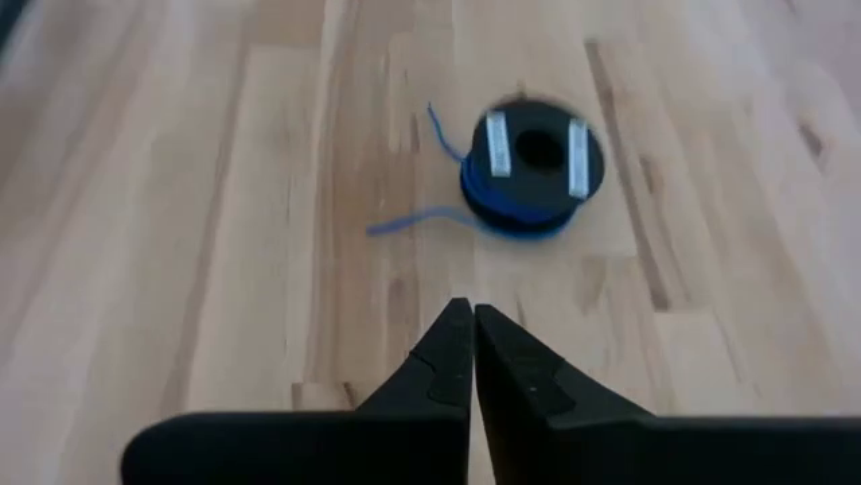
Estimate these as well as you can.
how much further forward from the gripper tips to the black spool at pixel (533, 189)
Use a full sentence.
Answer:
The forward distance from the fingertips along the gripper's axis to the black spool at pixel (533, 189) is 4.1 inches.
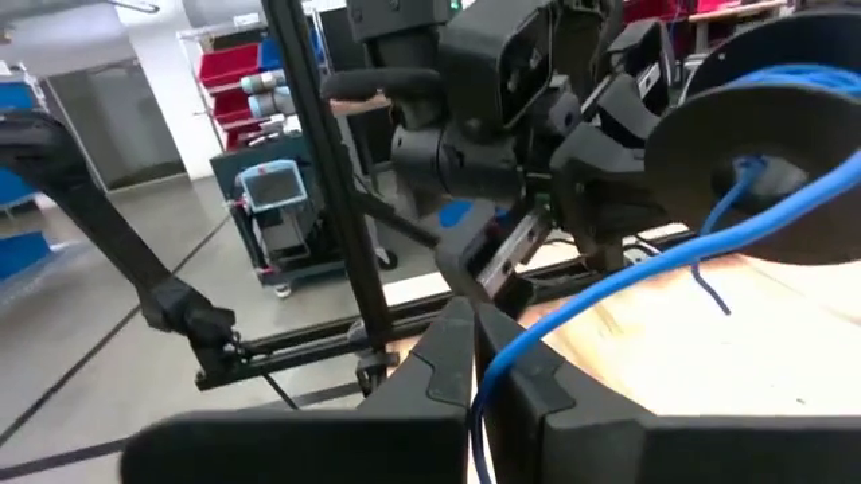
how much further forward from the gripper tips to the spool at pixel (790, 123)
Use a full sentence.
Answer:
The forward distance from the fingertips along the gripper's axis to the spool at pixel (790, 123) is 0.3 inches.
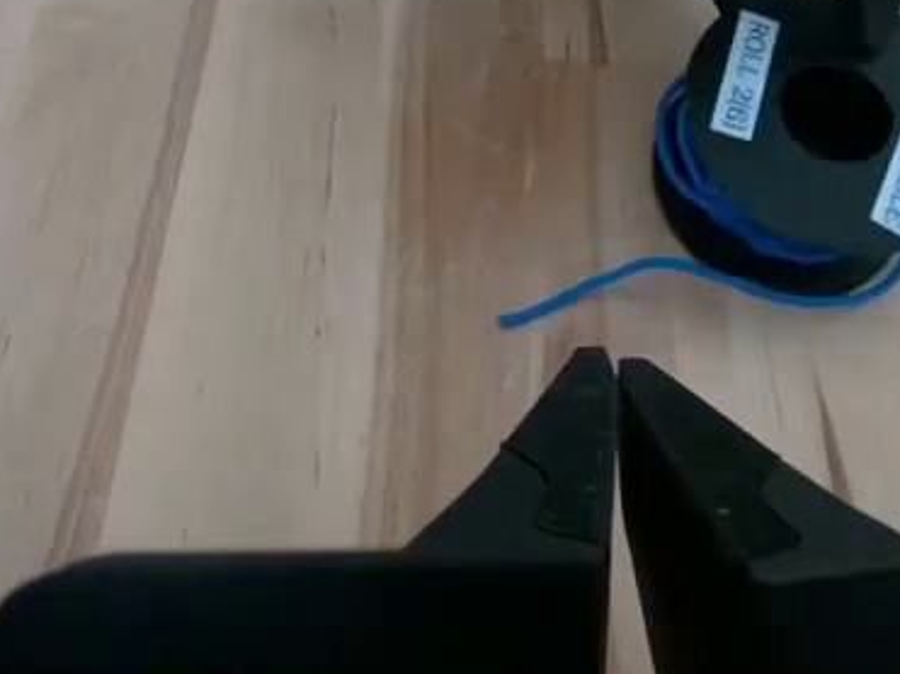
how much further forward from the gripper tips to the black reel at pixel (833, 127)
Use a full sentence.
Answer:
The forward distance from the fingertips along the gripper's axis to the black reel at pixel (833, 127) is 3.4 inches.
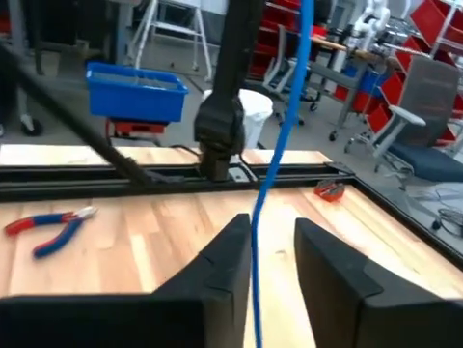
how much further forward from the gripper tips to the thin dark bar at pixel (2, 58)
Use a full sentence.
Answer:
The forward distance from the fingertips along the gripper's axis to the thin dark bar at pixel (2, 58) is 11.1 inches.
